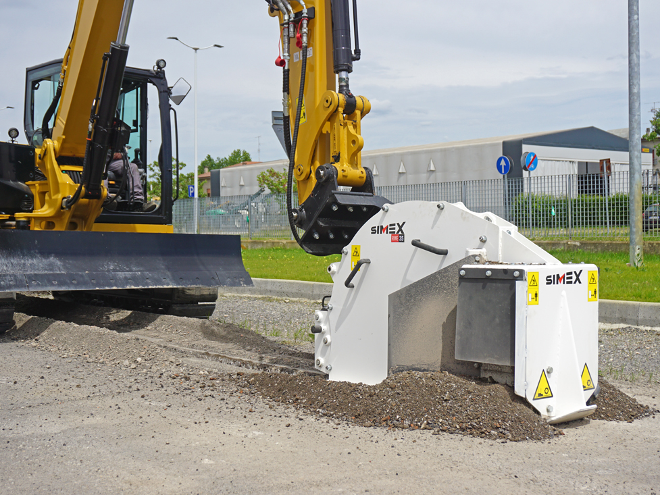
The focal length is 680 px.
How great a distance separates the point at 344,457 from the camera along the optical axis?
139 inches

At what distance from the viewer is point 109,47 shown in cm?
710

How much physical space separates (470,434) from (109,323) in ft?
17.9

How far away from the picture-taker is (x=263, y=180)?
4837cm

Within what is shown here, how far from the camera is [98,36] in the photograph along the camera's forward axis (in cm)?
703

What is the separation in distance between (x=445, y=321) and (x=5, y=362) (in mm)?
3903

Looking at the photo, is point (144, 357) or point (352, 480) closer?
point (352, 480)

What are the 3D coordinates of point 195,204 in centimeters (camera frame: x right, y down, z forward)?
(-493, -156, 2498)

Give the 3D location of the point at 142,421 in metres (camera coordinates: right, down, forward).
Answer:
(-1.15, 1.06, 4.16)

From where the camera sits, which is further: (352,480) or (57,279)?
(57,279)

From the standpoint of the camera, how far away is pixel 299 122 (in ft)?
18.5

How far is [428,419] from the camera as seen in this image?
397cm

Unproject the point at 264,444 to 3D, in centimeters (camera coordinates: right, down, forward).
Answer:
(-36, 108, 374)

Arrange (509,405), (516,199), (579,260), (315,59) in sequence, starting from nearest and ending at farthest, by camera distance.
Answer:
1. (509,405)
2. (315,59)
3. (579,260)
4. (516,199)

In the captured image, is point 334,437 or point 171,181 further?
point 171,181

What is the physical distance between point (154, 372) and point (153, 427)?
1.52 metres

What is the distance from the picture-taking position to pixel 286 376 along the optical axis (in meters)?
5.02

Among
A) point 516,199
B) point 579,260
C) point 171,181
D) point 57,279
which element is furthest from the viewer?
point 516,199

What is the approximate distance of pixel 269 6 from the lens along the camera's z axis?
5897 millimetres

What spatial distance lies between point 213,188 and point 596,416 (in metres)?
52.3

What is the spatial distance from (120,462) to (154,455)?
17 centimetres

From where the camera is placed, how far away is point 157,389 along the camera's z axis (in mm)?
4943

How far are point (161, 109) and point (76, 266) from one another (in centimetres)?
246
